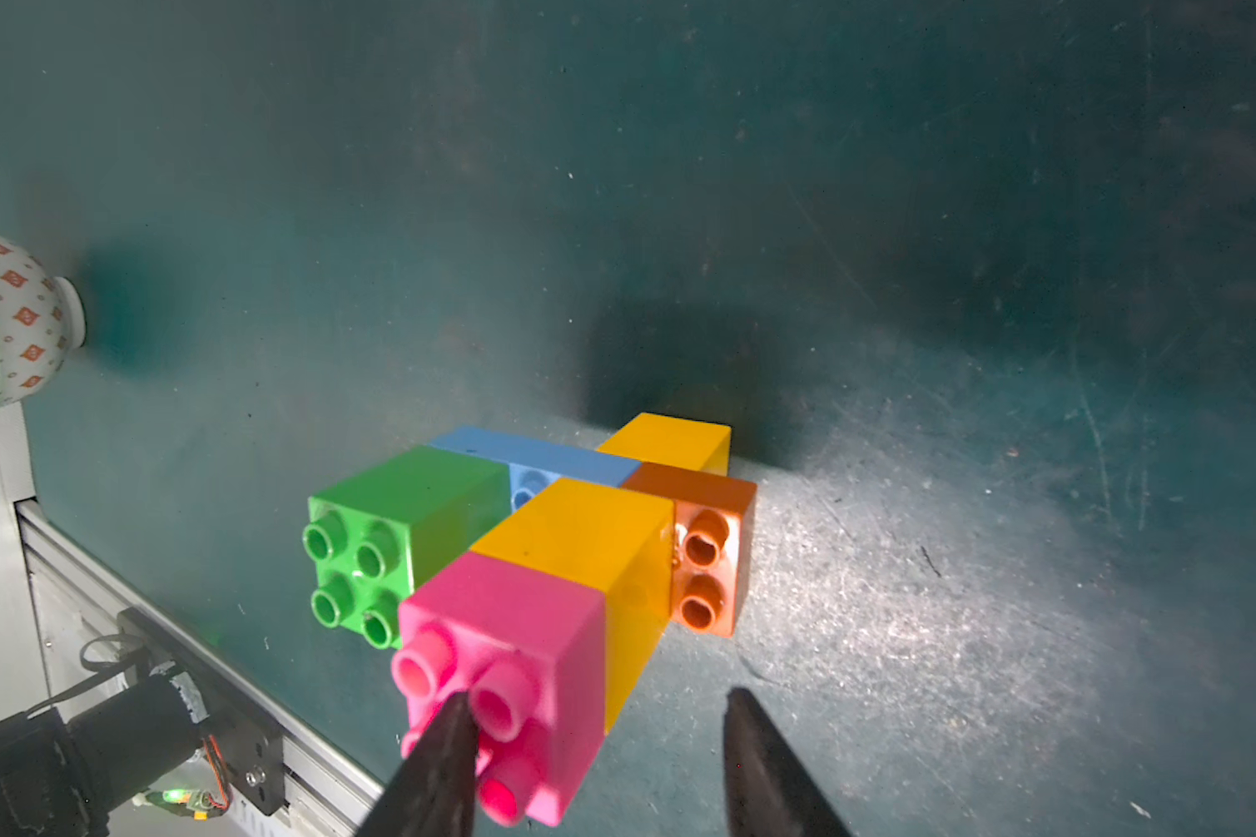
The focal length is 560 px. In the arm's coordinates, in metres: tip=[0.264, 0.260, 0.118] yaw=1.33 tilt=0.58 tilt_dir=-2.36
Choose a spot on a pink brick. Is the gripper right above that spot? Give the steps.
Pink brick: pixel (509, 636)
Where the gripper would land: (588, 727)
Gap right in the picture ≈ -0.009 m
Gap up in the picture ≈ 0.017 m
Picture right, in the arm's axes = (cos(yaw), sin(yaw)) = (cos(1.33), sin(1.33)) = (0.238, 0.971)
Picture up, in the arm's axes = (-sin(yaw), cos(yaw)) = (-0.971, 0.238)
Move = gap right * picture right + gap up * picture up = -0.009 * (0.238, 0.971) + 0.017 * (-0.971, 0.238) = (-0.019, -0.005) m
New position = tip + move = (0.264, 0.260) + (-0.019, -0.005) = (0.245, 0.255) m
Length of the move = sqrt((-0.019)^2 + (-0.005)^2) = 0.01965 m
Lined up (within 0.02 m)? 0.01965 < 0.02, so yes
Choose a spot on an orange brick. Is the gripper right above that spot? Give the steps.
Orange brick: pixel (703, 540)
Where the gripper would land: (588, 727)
Gap right in the picture ≈ 0.005 m
Gap up in the picture ≈ 0.016 m
Picture right, in the arm's axes = (cos(yaw), sin(yaw)) = (cos(1.33), sin(1.33)) = (0.238, 0.971)
Picture up, in the arm's axes = (-sin(yaw), cos(yaw)) = (-0.971, 0.238)
Move = gap right * picture right + gap up * picture up = 0.005 * (0.238, 0.971) + 0.016 * (-0.971, 0.238) = (-0.014, 0.009) m
New position = tip + move = (0.264, 0.260) + (-0.014, 0.009) = (0.250, 0.269) m
Length of the move = sqrt((-0.014)^2 + 0.009^2) = 0.017 m
Lined up (within 0.02 m)? 0.017 < 0.02, so yes
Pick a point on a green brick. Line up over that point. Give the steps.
Green brick: pixel (397, 505)
Where the gripper would land: (588, 727)
Gap right in the picture ≈ -0.062 m
Gap up in the picture ≈ 0.020 m
Picture right, in the arm's axes = (cos(yaw), sin(yaw)) = (cos(1.33), sin(1.33)) = (0.238, 0.971)
Picture up, in the arm's axes = (-sin(yaw), cos(yaw)) = (-0.971, 0.238)
Move = gap right * picture right + gap up * picture up = -0.062 * (0.238, 0.971) + 0.020 * (-0.971, 0.238) = (-0.034, -0.055) m
New position = tip + move = (0.264, 0.260) + (-0.034, -0.055) = (0.230, 0.205) m
Length of the move = sqrt((-0.034)^2 + (-0.055)^2) = 0.065 m
Already lined up (within 0.02 m)? 0.065 >= 0.02, so no
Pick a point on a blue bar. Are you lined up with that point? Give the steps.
Blue bar: pixel (534, 457)
Where the gripper would land: (588, 727)
Gap right in the picture ≈ -0.048 m
Gap up in the picture ≈ 0.025 m
Picture right, in the arm's axes = (cos(yaw), sin(yaw)) = (cos(1.33), sin(1.33)) = (0.238, 0.971)
Picture up, in the arm's axes = (-sin(yaw), cos(yaw)) = (-0.971, 0.238)
Move = gap right * picture right + gap up * picture up = -0.048 * (0.238, 0.971) + 0.025 * (-0.971, 0.238) = (-0.036, -0.041) m
New position = tip + move = (0.264, 0.260) + (-0.036, -0.041) = (0.228, 0.219) m
Length of the move = sqrt((-0.036)^2 + (-0.041)^2) = 0.055 m
Lined up (within 0.02 m)? 0.055 >= 0.02, so no
